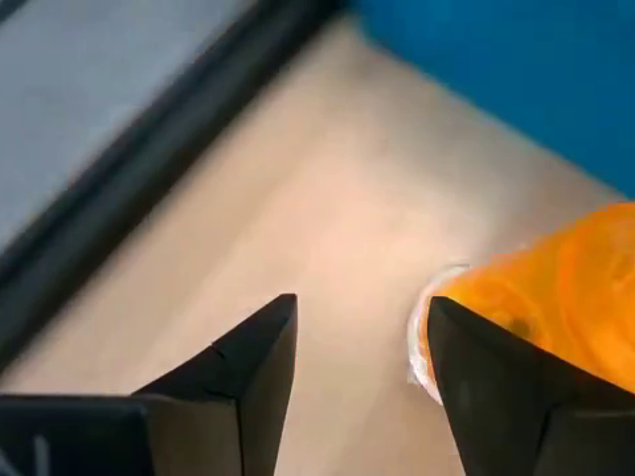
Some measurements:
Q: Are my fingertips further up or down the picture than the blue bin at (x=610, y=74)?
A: down
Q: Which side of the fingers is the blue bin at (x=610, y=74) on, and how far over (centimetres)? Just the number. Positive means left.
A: -7
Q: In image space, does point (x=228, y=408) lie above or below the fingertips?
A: below
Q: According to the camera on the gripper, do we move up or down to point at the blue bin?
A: up
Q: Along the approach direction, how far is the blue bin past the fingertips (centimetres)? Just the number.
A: 3
